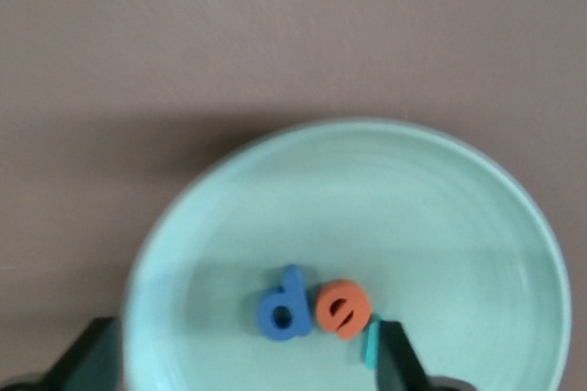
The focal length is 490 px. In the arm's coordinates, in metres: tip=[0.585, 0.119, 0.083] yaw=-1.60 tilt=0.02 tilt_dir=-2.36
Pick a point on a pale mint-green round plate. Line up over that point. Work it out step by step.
Pale mint-green round plate: pixel (390, 206)
Where the gripper would land: (258, 262)
Error right in the image: about 0.063 m
Error up in the image: about 0.026 m
Image right, in the arm's axes = (cos(yaw), sin(yaw)) = (cos(-1.60), sin(-1.60)) = (-0.029, -1.000)
Image up, in the arm's axes = (-sin(yaw), cos(yaw)) = (1.000, -0.029)
Move = error right * image right + error up * image up = 0.063 * (-0.029, -1.000) + 0.026 * (1.000, -0.029) = (0.024, -0.064) m
New position = tip + move = (0.585, 0.119) + (0.024, -0.064) = (0.609, 0.055) m
Length of the move = sqrt(0.024^2 + (-0.064)^2) = 0.068 m
Lined up to begin with (within 0.02 m)? 0.068 >= 0.02, so no
